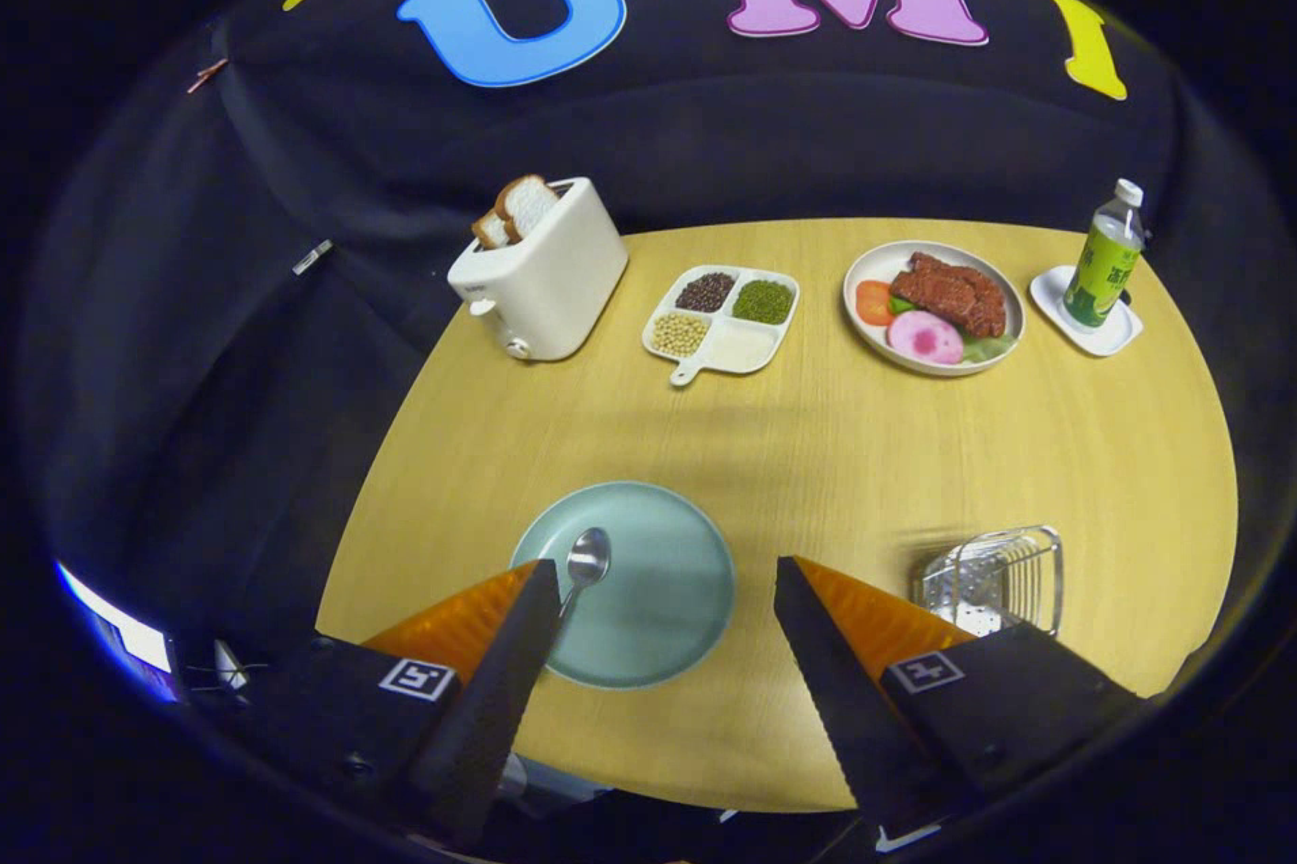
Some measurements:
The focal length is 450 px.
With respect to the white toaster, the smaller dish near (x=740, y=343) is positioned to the right in the frame.
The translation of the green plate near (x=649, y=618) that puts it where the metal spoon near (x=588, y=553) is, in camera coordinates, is 2.2 in to the left, 1.8 in up and 2.0 in forward.
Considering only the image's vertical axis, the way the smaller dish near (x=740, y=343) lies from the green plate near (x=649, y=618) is up.
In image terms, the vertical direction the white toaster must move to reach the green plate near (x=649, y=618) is down.
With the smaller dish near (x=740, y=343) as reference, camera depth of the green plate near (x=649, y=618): closer.
